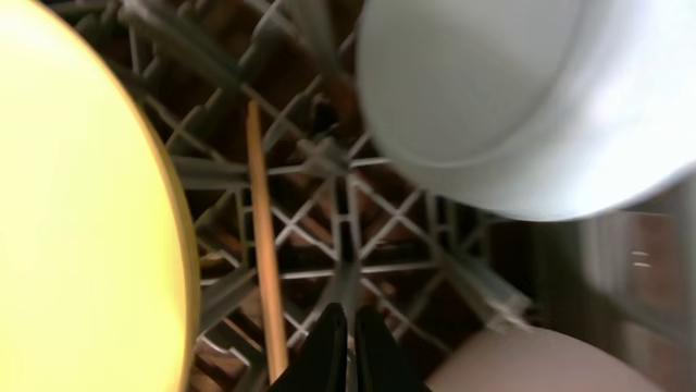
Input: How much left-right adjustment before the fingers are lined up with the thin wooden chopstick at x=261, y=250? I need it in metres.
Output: 0.045 m left.
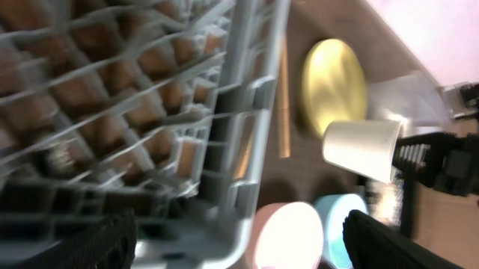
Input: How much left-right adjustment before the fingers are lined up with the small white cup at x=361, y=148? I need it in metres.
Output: 0.137 m right.
